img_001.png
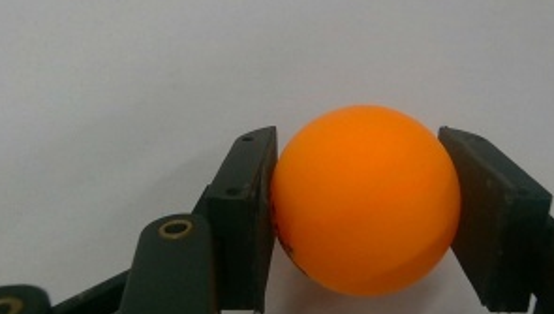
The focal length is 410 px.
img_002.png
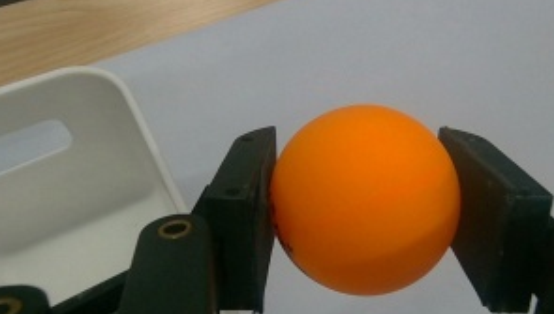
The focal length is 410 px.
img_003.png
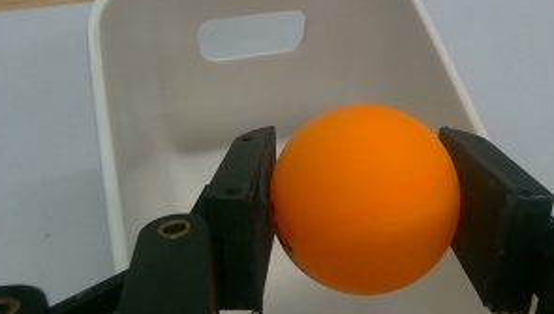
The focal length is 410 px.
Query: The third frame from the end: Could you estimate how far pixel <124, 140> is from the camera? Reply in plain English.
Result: Close to 5.3 inches.
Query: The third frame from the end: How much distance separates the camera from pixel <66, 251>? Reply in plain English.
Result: It's 4.6 inches away.
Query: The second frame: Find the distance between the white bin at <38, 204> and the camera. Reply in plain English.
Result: That's 8.2 inches.
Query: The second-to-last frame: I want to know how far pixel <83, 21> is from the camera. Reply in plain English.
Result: The camera is 13.2 inches from pixel <83, 21>.
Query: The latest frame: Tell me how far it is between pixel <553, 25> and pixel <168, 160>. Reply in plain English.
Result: Looks like 10.4 inches.
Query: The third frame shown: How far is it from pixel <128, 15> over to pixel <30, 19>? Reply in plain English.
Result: About 5.7 inches apart.
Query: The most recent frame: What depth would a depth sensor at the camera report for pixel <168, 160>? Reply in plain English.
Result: It's about 7.7 inches away.
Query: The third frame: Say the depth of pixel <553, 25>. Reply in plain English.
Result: It's roughly 10.2 inches from the lens.
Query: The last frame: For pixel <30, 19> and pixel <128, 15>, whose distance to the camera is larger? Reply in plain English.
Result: Pixel <30, 19> is further away.
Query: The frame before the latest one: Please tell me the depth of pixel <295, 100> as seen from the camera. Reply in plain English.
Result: About 11.0 inches.
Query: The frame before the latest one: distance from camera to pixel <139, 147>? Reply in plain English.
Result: The camera is 7.9 inches from pixel <139, 147>.
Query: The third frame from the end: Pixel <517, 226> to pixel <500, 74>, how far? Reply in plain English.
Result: It's about 3.9 inches.
